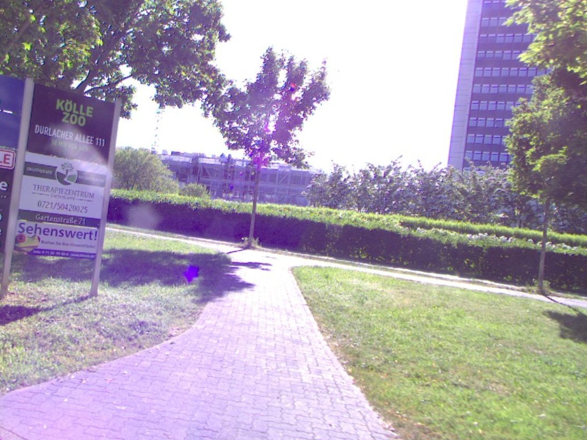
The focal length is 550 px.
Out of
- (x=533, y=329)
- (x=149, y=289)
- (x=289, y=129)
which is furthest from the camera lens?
(x=289, y=129)

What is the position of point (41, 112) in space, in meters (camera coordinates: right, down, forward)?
(-3.39, -1.41, 7.05)

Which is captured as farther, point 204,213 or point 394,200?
point 394,200

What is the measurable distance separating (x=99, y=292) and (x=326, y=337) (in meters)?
3.60

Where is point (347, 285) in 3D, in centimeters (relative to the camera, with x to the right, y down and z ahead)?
(129, 158, 1409)

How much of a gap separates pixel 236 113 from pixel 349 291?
1161 cm

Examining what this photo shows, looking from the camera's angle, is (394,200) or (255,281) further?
(394,200)

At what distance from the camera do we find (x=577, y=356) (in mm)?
8971

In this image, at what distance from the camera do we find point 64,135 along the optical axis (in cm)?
730

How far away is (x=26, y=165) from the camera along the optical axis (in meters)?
6.97

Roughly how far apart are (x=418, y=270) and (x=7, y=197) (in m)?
18.5

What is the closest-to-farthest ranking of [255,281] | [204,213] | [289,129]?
1. [255,281]
2. [289,129]
3. [204,213]

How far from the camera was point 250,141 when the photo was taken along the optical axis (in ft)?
69.4

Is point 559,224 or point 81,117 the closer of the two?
point 81,117

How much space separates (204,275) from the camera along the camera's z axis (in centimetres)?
1229

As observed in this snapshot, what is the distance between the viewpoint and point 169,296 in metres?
8.89

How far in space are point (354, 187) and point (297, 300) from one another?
115ft

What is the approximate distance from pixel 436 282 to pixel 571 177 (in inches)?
306

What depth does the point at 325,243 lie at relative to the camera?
81.2 feet

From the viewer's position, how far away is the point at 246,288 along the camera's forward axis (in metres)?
11.3

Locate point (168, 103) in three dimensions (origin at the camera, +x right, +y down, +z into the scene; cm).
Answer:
(-467, -420, 2024)

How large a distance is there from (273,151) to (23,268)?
13.1 m

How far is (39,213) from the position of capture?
23.5 feet
